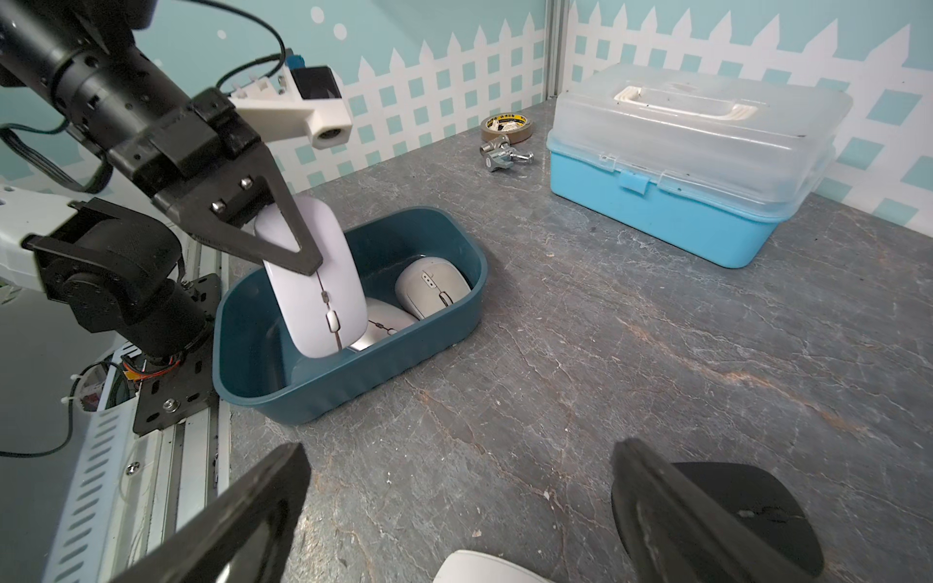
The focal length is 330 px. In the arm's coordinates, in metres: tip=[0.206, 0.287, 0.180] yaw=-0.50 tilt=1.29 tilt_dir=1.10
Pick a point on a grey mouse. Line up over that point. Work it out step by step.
Grey mouse: at (390, 318)
Going straight down, the gripper lands at: (489, 568)
Gap right in the picture ≈ -0.087 m
Gap up in the picture ≈ 0.179 m
Picture right, in the arm's axes = (cos(yaw), sin(yaw)) = (cos(-0.50), sin(-0.50)) = (0.878, -0.479)
Picture up, in the arm's axes = (-sin(yaw), cos(yaw)) = (0.479, 0.878)
Move = gap right × picture right + gap up × picture up = -0.087 × (0.878, -0.479) + 0.179 × (0.479, 0.878) = (0.009, 0.199) m
Goal = tip + move = (0.206, 0.287) + (0.009, 0.199) = (0.215, 0.486) m
Distance to move = √(0.009² + 0.199²) = 0.199 m
Lined up to begin with (within 0.02 m)? 0.199 ≥ 0.02, so no
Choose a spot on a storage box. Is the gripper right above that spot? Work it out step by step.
Storage box: at (698, 156)
Going straight down, the gripper lands at: (489, 568)
Gap right in the picture ≈ 0.223 m
Gap up in the picture ≈ 0.276 m
Picture right, in the arm's axes = (cos(yaw), sin(yaw)) = (cos(-0.50), sin(-0.50)) = (0.878, -0.479)
Picture up, in the arm's axes = (-sin(yaw), cos(yaw)) = (0.479, 0.878)
Move = gap right × picture right + gap up × picture up = 0.223 × (0.878, -0.479) + 0.276 × (0.479, 0.878) = (0.328, 0.136) m
Goal = tip + move = (0.206, 0.287) + (0.328, 0.136) = (0.534, 0.423) m
Distance to move = √(0.328² + 0.136²) = 0.355 m
Lined up (within 0.02 m)? 0.355 ≥ 0.02, so no
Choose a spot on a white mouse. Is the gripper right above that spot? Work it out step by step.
White mouse: at (432, 284)
Going straight down, the gripper lands at: (489, 568)
Gap right in the picture ≈ -0.044 m
Gap up in the picture ≈ 0.206 m
Picture right, in the arm's axes = (cos(yaw), sin(yaw)) = (cos(-0.50), sin(-0.50)) = (0.878, -0.479)
Picture up, in the arm's axes = (-sin(yaw), cos(yaw)) = (0.479, 0.878)
Move = gap right × picture right + gap up × picture up = -0.044 × (0.878, -0.479) + 0.206 × (0.479, 0.878) = (0.060, 0.202) m
Goal = tip + move = (0.206, 0.287) + (0.060, 0.202) = (0.266, 0.489) m
Distance to move = √(0.060² + 0.202²) = 0.211 m
Lined up (within 0.02 m)? 0.211 ≥ 0.02, so no
